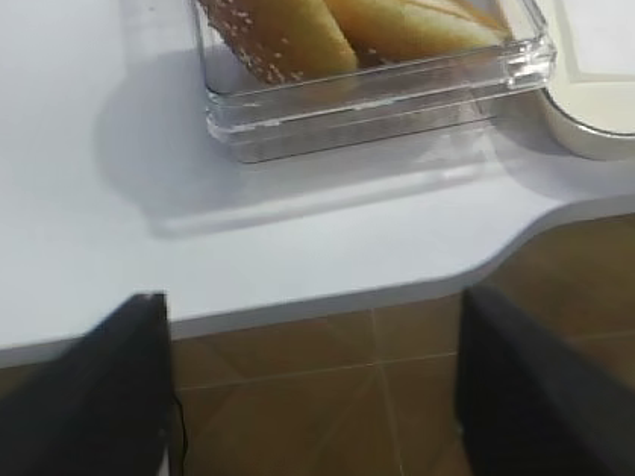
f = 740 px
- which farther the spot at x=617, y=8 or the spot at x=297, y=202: the spot at x=617, y=8
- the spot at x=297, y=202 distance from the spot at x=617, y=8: 185 mm
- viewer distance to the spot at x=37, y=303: 289 mm
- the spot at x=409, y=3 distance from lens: 272 mm
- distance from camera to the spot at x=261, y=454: 1072 mm
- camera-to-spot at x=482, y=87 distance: 284 mm
